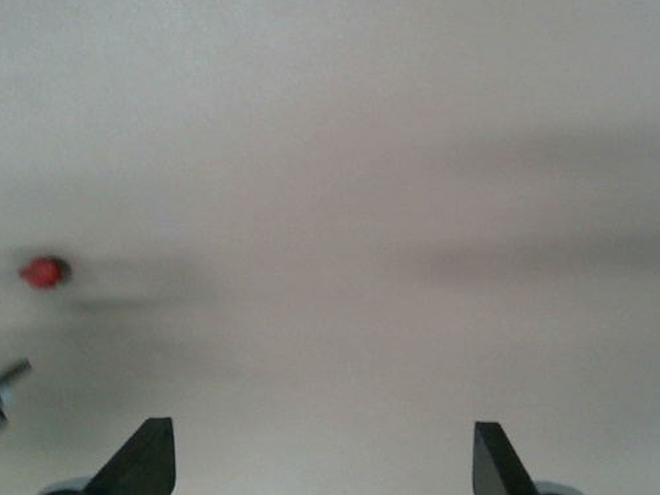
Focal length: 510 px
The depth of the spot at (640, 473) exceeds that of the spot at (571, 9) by 12.7 cm.
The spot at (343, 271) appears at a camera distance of 46.6 cm.
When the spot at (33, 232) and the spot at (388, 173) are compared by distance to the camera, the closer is the spot at (388, 173).
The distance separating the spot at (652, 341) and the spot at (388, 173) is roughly 28.4 cm.
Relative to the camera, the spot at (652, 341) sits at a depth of 44.0 cm.
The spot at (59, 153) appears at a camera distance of 47.1 cm.
